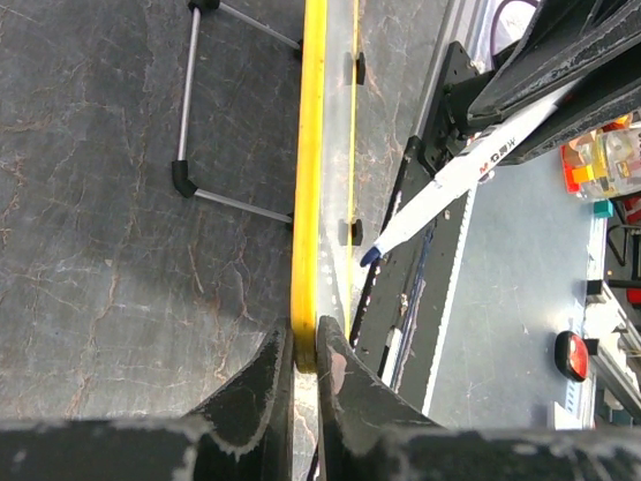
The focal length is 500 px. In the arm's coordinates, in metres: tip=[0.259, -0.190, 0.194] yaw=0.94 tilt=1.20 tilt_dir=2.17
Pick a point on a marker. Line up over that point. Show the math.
Marker: pixel (458, 178)
Going straight down, the gripper lands at: (96, 345)
Gap right in the image ≈ 0.028 m
Gap up in the image ≈ 0.044 m
Image right, in the arm's axes = (cos(yaw), sin(yaw)) = (cos(0.94), sin(0.94)) = (0.590, 0.808)
Image up, in the arm's axes = (-sin(yaw), cos(yaw)) = (-0.808, 0.590)
Move = gap right * image right + gap up * image up = 0.028 * (0.590, 0.808) + 0.044 * (-0.808, 0.590) = (-0.019, 0.049) m
Target = tip + move = (0.259, -0.190) + (-0.019, 0.049) = (0.240, -0.141) m
Distance to move = sqrt((-0.019)^2 + 0.049^2) = 0.053 m
Lined up already (within 0.02 m)? 0.053 >= 0.02, so no
